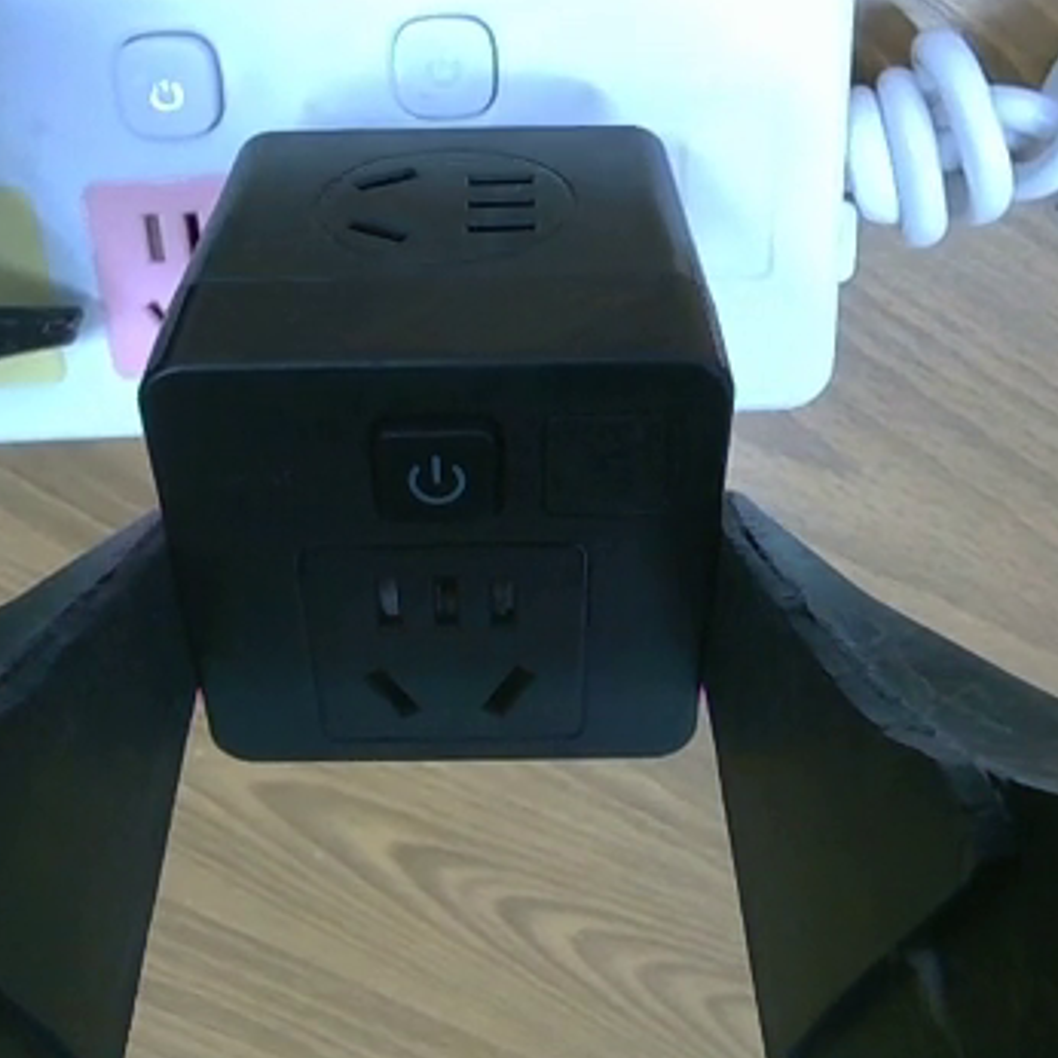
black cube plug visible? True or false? True
